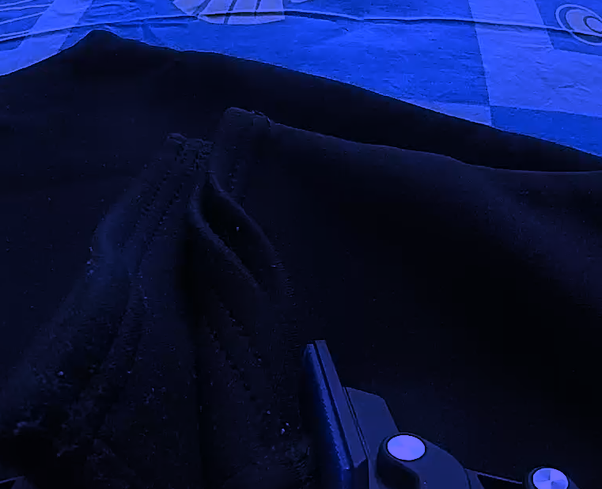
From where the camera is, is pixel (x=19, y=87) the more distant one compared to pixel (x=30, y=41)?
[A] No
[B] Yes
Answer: A
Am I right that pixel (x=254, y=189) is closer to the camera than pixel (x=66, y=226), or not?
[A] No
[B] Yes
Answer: B
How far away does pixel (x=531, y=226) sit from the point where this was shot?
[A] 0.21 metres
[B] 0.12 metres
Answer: B
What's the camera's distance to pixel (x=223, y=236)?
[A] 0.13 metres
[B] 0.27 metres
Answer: A
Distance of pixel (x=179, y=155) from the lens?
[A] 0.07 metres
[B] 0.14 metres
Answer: B
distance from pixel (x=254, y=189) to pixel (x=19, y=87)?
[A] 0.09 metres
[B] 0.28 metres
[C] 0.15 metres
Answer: C
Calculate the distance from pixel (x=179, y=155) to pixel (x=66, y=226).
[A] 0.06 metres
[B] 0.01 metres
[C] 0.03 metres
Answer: A
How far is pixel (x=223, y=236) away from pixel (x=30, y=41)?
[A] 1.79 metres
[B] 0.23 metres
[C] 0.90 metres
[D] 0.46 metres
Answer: B
